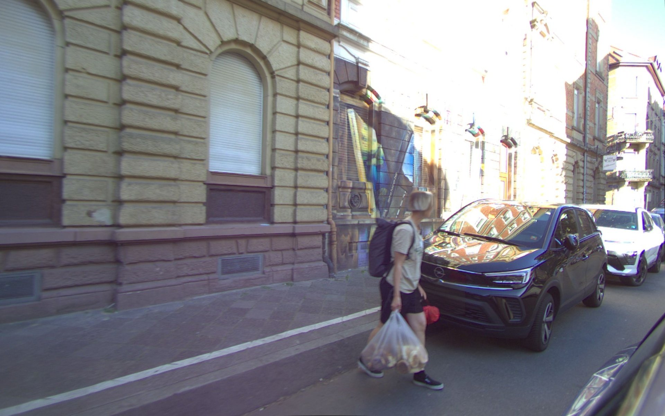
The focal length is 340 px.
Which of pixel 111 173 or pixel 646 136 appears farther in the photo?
pixel 646 136

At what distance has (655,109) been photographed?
34.6 meters

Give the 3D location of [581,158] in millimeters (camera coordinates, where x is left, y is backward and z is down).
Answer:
(-13410, -18239, -2304)

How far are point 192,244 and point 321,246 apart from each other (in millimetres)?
2380

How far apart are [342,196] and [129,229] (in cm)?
412

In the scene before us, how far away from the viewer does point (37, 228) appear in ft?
13.2

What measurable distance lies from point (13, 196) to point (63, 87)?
136cm

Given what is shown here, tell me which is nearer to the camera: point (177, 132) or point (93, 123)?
point (93, 123)

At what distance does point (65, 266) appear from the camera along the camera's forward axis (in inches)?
164

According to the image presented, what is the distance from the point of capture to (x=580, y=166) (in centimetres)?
1851

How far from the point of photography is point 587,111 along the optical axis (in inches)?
743

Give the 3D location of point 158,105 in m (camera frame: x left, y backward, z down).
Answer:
(2.29, -4.65, -1.28)

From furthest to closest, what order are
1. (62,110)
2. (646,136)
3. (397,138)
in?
(646,136) → (397,138) → (62,110)

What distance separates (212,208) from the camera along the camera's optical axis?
535 centimetres

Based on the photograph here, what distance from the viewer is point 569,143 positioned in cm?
1694

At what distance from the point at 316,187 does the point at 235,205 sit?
1.57 metres

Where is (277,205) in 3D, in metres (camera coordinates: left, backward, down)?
(0.88, -5.97, 0.02)

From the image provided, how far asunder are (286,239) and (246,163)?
145cm

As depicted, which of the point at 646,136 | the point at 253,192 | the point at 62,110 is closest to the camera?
the point at 62,110

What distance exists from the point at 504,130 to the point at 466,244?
32.7 ft

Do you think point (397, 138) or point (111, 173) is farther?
point (397, 138)

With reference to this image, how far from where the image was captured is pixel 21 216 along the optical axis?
13.3 feet

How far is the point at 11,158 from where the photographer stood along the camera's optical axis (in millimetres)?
3935
